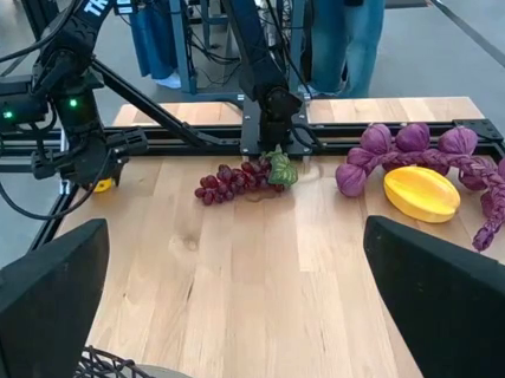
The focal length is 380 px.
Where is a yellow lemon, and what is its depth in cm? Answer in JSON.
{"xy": [422, 194], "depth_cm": 54.0}
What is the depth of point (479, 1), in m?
3.343
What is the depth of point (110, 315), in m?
0.489
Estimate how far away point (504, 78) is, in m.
2.377
